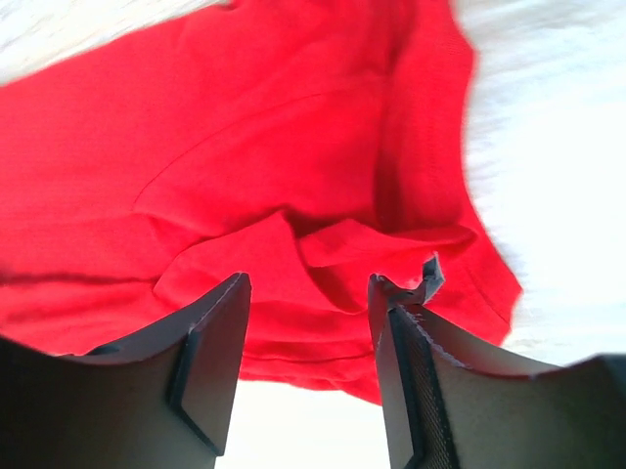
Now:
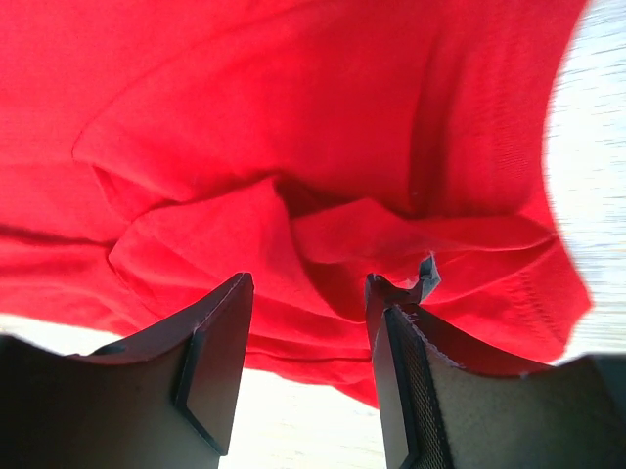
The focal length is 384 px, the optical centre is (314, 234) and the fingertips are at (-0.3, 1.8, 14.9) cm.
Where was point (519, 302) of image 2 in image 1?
[470, 292]
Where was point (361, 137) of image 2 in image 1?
[341, 180]
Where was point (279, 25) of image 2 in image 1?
[283, 111]
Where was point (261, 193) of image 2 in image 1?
[274, 222]
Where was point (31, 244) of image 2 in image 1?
[89, 286]
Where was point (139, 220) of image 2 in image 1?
[180, 256]
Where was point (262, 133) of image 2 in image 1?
[273, 182]
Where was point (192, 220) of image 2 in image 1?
[222, 248]
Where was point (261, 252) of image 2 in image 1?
[275, 265]
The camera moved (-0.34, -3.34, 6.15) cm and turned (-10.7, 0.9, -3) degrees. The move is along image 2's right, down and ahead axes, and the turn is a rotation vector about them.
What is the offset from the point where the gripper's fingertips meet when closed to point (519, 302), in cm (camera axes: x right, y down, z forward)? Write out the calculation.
Match in image 1: (470, 292)
Lens distortion: small
Without the rotation = (470, 292) rotated by (10.7, -0.9, 3) degrees = (460, 228)
Shift in y = 228 - 302 = -74 px
Pixels from centre = 228 - 234 = -6 px
Depth = (focal length * move down - pixels from centre * move ahead) / shift = (384 * (-3.34) - (-6) * 6.15) / (-74) = (-1282.56 - (-36.9)) / (-74) = -1245.66 / (-74) = 16.8 cm
Right of the camera = (x - centre x) * depth / focal length = (519 - 314) * 16.8 / 384 = 9.0 cm
Down from the camera = (y - centre y) * depth / focal length = (302 - 234) * 16.8 / 384 = 3.0 cm
From the fingertips = (right, down, depth) - fingertips = (9.0, 3.0, 16.8) - (-0.3, 1.8, 14.9) = (9.3, 1.2, 1.9) cm
Would the fingertips close on that exact spot? no
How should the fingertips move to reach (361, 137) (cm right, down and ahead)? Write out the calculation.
Match in image 1: (341, 180)
Lens distortion: small
Without the rotation = (341, 180) rotated by (10.7, -0.9, 3) degrees = (341, 106)
Shift in y = 106 - 137 = -31 px
Pixels from centre = 106 - 234 = -128 px
Depth = (focal length * move down - pixels from centre * move ahead) / shift = (384 * (-3.34) - (-128) * 6.15) / (-31) = (-1282.56 - (-787.2)) / (-31) = -495.36 / (-31) = 16.0 cm
Right of the camera = (x - centre x) * depth / focal length = (361 - 314) * 16.0 / 384 = 2.0 cm
Down from the camera = (y - centre y) * depth / focal length = (137 - 234) * 16.0 / 384 = -4.0 cm
From the fingertips = (right, down, depth) - fingertips = (2.0, -4.0, 16.0) - (-0.3, 1.8, 14.9) = (2.3, -5.8, 1.1) cm
Would the fingertips close on that exact spot? no
